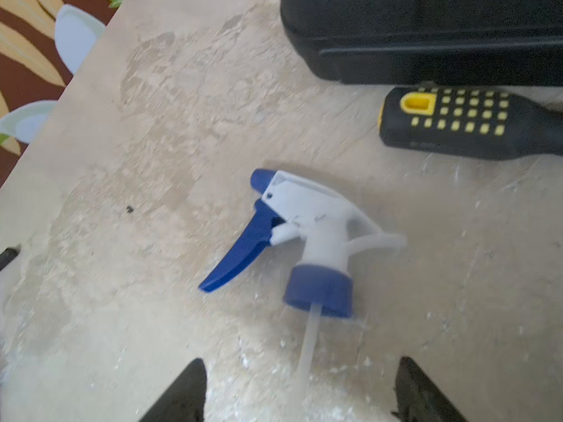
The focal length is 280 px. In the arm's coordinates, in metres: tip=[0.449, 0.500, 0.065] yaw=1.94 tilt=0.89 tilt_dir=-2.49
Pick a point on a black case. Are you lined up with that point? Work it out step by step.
Black case: at (486, 18)
Spot straight below the gripper: (331, 363)
Offset right in the image ≈ 0.078 m
Offset up in the image ≈ 0.118 m
Image right, in the arm's axes = (cos(yaw), sin(yaw)) = (cos(1.94), sin(1.94)) = (-0.361, 0.933)
Image up, in the arm's axes = (-sin(yaw), cos(yaw)) = (-0.933, -0.361)
Move = offset right * image right + offset up * image up = 0.078 * (-0.361, 0.933) + 0.118 * (-0.933, -0.361) = (-0.138, 0.030) m
Target = tip + move = (0.449, 0.500) + (-0.138, 0.030) = (0.311, 0.530) m
Length of the move = sqrt((-0.138)^2 + 0.030^2) = 0.141 m
Lined up (within 0.02 m)? 0.141 >= 0.02, so no
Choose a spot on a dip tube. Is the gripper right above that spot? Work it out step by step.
Dip tube: at (305, 355)
Spot straight below the gripper: (331, 363)
Offset right in the image ≈ -0.013 m
Offset up in the image ≈ 0.003 m
Image right, in the arm's axes = (cos(yaw), sin(yaw)) = (cos(1.94), sin(1.94)) = (-0.361, 0.933)
Image up, in the arm's axes = (-sin(yaw), cos(yaw)) = (-0.933, -0.361)
Move = offset right * image right + offset up * image up = -0.013 * (-0.361, 0.933) + 0.003 * (-0.933, -0.361) = (0.002, -0.013) m
Target = tip + move = (0.449, 0.500) + (0.002, -0.013) = (0.451, 0.487) m
Length of the move = sqrt(0.002^2 + (-0.013)^2) = 0.013 m
Lined up (within 0.02 m)? 0.013 < 0.02, so yes
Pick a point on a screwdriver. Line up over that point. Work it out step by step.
Screwdriver: at (499, 121)
Spot straight below the gripper: (331, 363)
Offset right in the image ≈ 0.082 m
Offset up in the image ≈ 0.090 m
Image right, in the arm's axes = (cos(yaw), sin(yaw)) = (cos(1.94), sin(1.94)) = (-0.361, 0.933)
Image up, in the arm's axes = (-sin(yaw), cos(yaw)) = (-0.933, -0.361)
Move = offset right * image right + offset up * image up = 0.082 * (-0.361, 0.933) + 0.090 * (-0.933, -0.361) = (-0.114, 0.044) m
Target = tip + move = (0.449, 0.500) + (-0.114, 0.044) = (0.335, 0.544) m
Length of the move = sqrt((-0.114)^2 + 0.044^2) = 0.122 m
Lined up to begin with (within 0.02 m)? 0.122 >= 0.02, so no
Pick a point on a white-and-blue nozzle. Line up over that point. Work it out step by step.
White-and-blue nozzle: at (311, 223)
Spot straight below the gripper: (331, 363)
Offset right in the image ≈ -0.003 m
Offset up in the image ≈ 0.060 m
Image right, in the arm's axes = (cos(yaw), sin(yaw)) = (cos(1.94), sin(1.94)) = (-0.361, 0.933)
Image up, in the arm's axes = (-sin(yaw), cos(yaw)) = (-0.933, -0.361)
Move = offset right * image right + offset up * image up = -0.003 * (-0.361, 0.933) + 0.060 * (-0.933, -0.361) = (-0.055, -0.024) m
Target = tip + move = (0.449, 0.500) + (-0.055, -0.024) = (0.394, 0.476) m
Length of the move = sqrt((-0.055)^2 + (-0.024)^2) = 0.060 m
Lined up to begin with (within 0.02 m)? 0.060 >= 0.02, so no
